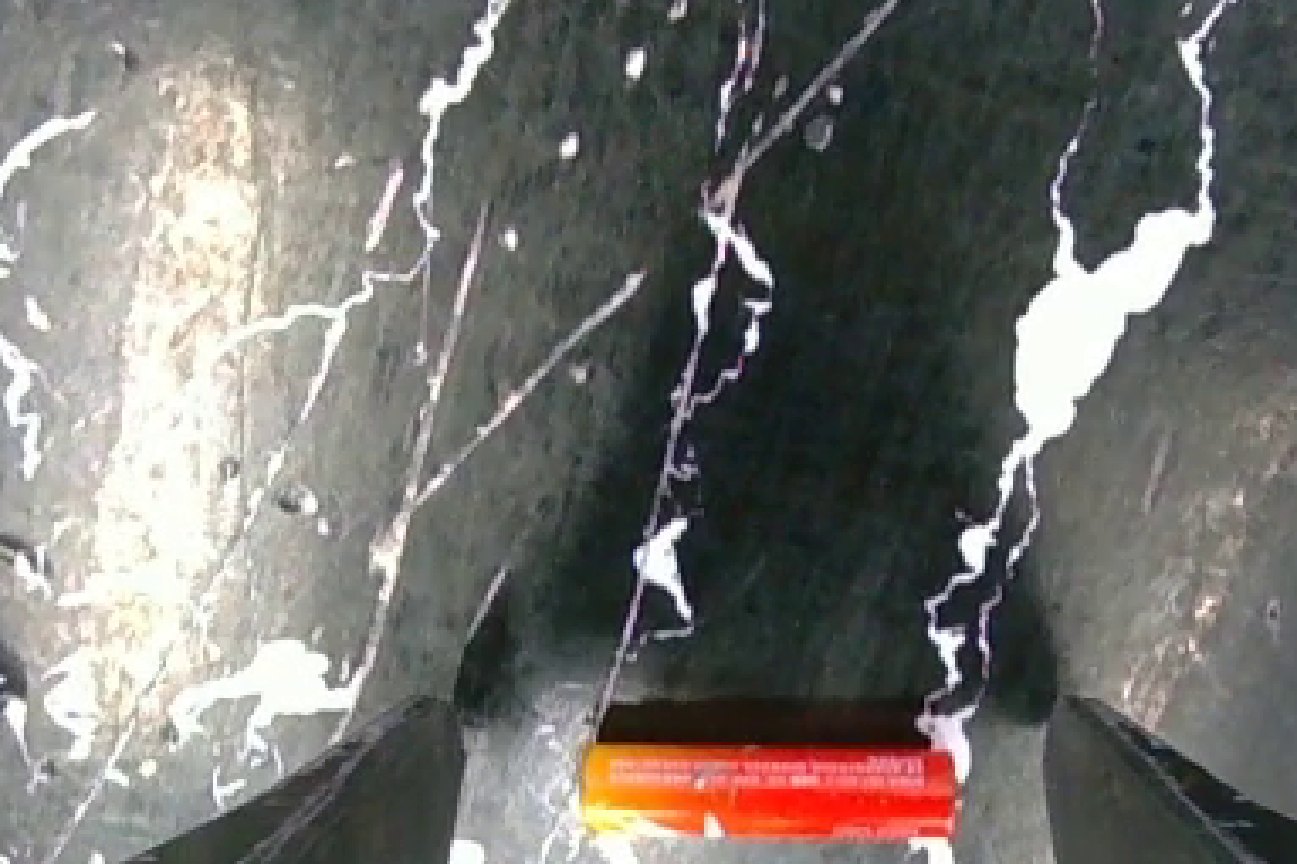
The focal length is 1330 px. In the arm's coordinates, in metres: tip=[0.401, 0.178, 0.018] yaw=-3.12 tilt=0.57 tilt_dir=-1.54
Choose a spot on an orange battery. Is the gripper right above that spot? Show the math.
Orange battery: pixel (702, 791)
Where the gripper would land: (757, 707)
Offset right in the picture ≈ -0.006 m
Offset up in the picture ≈ -0.007 m
Picture right, in the arm's axes = (cos(yaw), sin(yaw)) = (cos(-3.12), sin(-3.12)) = (-1.000, -0.022)
Picture up, in the arm's axes = (-sin(yaw), cos(yaw)) = (0.022, -1.000)
Move = offset right × picture right + offset up × picture up = -0.006 × (-1.000, -0.022) + (-0.007) × (0.022, -1.000) = (0.006, 0.007) m
Goal = tip + move = (0.401, 0.178) + (0.006, 0.007) = (0.407, 0.185) m
Distance to move = √(0.006² + 0.007²) = 0.009 m
Lined up (within 0.02 m)? 0.009 < 0.02, so yes
